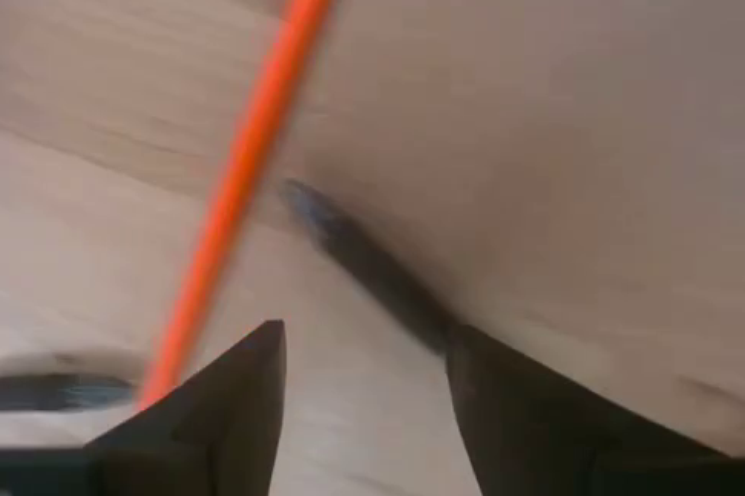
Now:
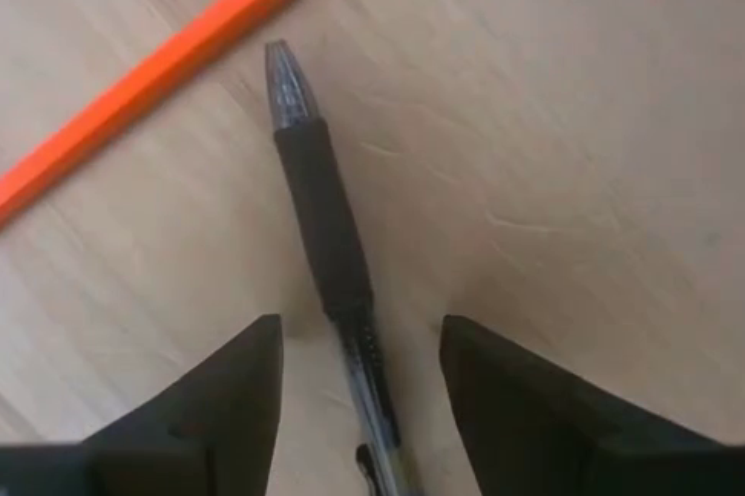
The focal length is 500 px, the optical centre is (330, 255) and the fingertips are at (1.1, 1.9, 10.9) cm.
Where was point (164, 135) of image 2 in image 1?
[247, 277]
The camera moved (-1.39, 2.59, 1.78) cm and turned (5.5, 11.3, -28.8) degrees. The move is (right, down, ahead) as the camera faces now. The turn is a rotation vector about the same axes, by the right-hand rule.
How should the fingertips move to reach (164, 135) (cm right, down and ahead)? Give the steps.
In image 1: (247, 277)
Lens distortion: small
With the camera's turn undone = (247, 277) rotated by (-5.5, -11.3, 28.8) degrees = (132, 255)
Parallax in y = 255 - 135 = 120 px
Pixels from centre = 255 - 255 = 0 px
Depth = (focal length × move down - pixels from centre × move ahead) / parallax = (500 × 2.59 - 0 × 1.78) / 120 = (1295 - 0) / 120 = 1295 / 120 = 10.8 cm
Right of the camera = (x - centre x) × depth / focal length = (164 - 330) × 10.8 / 500 = -3.6 cm
Down from the camera = (y - centre y) × depth / focal length = (135 - 255) × 10.8 / 500 = -2.6 cm
Offset = (right, down, depth) - fingertips = (-3.6, -2.6, 10.8) - (1.1, 1.9, 10.9) = (-4.7, -4.5, -0.1) cm
Between the fingers? no
